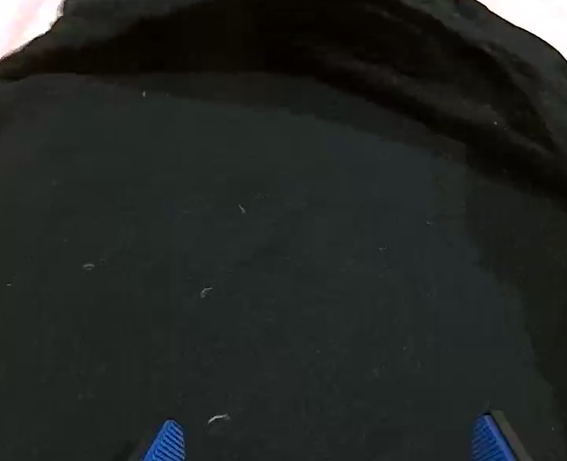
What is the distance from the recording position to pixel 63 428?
131 mm

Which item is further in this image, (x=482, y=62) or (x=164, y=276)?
(x=482, y=62)

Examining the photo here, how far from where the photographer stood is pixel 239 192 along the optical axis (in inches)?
7.63

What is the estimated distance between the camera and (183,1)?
0.701ft

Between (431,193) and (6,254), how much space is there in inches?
7.31

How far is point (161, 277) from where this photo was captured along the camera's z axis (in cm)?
16.6

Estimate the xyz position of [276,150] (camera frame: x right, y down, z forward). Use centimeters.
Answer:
(-0.3, -3.5, 21.0)

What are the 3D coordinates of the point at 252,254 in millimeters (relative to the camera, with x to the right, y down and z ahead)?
(-12, 9, 181)

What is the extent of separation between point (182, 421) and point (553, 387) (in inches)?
6.43

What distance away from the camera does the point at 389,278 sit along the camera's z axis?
0.634ft

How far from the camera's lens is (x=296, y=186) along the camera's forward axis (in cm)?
20.3

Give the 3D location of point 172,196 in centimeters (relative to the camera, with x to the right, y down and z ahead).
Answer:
(-4.3, -1.4, 18.4)

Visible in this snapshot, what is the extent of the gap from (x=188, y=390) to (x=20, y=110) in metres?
0.14

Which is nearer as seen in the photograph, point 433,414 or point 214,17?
point 433,414

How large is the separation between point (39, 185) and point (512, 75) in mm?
257

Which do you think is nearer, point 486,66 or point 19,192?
point 19,192

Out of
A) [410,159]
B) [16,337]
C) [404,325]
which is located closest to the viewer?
[16,337]

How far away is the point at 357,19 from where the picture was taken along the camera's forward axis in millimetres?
249

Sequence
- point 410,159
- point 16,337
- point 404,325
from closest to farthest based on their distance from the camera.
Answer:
1. point 16,337
2. point 404,325
3. point 410,159

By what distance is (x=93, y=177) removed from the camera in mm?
180

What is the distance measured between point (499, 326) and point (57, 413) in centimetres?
18.1

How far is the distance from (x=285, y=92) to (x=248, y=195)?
0.220 feet

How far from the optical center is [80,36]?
0.20 meters
